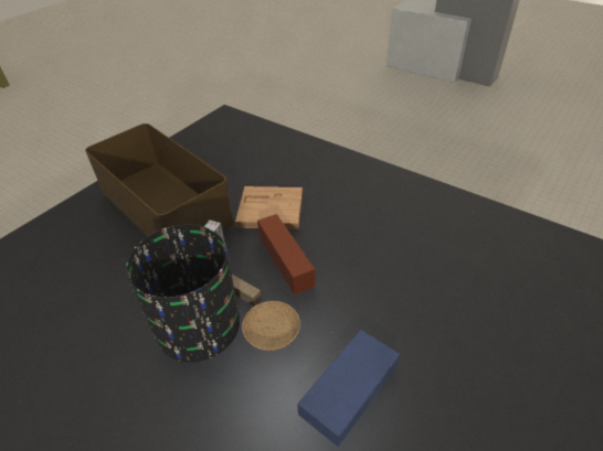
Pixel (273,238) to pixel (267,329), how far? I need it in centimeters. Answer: 16.7
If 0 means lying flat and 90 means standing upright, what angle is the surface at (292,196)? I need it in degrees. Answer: 0
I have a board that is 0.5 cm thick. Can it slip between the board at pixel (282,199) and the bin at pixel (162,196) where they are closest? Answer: yes
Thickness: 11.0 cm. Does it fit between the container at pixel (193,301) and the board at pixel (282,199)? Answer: yes
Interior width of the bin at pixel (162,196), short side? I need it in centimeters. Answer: 14.2
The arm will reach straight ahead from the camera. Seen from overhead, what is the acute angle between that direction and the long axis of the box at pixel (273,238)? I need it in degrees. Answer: 25
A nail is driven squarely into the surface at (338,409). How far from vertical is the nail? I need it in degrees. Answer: 0
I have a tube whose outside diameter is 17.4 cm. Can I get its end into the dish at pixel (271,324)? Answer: no
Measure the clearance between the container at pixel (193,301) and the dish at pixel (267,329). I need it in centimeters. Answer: 1.1
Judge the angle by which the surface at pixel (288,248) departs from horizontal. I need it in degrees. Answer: 0
